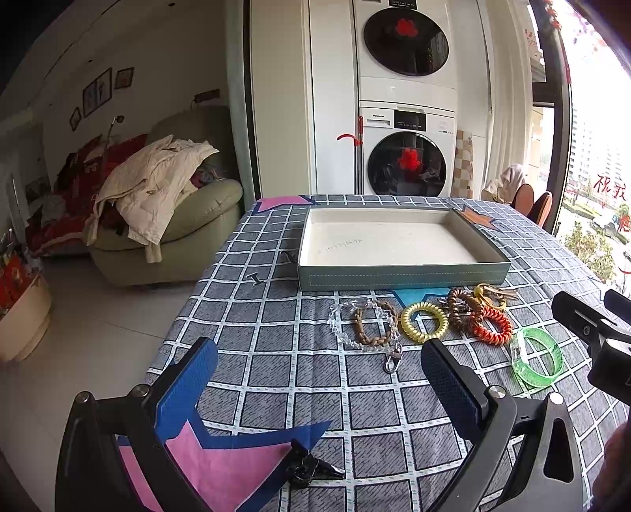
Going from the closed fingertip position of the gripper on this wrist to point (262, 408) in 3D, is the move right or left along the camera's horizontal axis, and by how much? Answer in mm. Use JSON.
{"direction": "left", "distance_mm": 45}

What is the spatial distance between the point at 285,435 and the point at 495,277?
1.049 feet

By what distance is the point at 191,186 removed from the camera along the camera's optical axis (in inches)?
40.41

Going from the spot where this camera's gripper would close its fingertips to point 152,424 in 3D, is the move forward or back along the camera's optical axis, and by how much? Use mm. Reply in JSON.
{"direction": "back", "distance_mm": 81}

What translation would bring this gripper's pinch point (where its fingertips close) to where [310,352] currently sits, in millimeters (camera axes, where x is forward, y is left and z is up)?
(87, 6, -43)

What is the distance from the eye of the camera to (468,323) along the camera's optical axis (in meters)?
0.218

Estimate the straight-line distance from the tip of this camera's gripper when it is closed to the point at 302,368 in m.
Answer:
0.090

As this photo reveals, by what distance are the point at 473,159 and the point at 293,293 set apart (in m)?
1.675

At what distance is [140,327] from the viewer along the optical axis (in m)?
0.960

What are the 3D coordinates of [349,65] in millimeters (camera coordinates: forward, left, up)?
(1023, -177, 1165)

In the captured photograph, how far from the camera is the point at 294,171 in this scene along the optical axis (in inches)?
44.63

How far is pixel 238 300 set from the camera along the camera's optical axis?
29.0 cm

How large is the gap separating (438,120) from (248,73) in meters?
1.081

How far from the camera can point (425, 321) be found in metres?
0.240

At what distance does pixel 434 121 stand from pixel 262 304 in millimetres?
1450

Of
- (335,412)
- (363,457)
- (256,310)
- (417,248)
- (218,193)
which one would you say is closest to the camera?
(363,457)

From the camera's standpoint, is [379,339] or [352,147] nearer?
[379,339]

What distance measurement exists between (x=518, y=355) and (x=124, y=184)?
1359mm

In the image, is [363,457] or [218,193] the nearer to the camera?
[363,457]

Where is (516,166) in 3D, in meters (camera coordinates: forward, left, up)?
(0.849, -1.004, 0.521)

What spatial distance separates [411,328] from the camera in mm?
225

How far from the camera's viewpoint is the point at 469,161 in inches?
49.86

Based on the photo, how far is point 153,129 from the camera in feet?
4.327

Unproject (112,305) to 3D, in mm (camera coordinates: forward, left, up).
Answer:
(1070, 1244, -221)

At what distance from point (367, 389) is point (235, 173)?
4.391 feet

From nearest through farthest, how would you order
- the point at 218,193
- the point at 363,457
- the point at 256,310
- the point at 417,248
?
the point at 363,457 → the point at 256,310 → the point at 417,248 → the point at 218,193
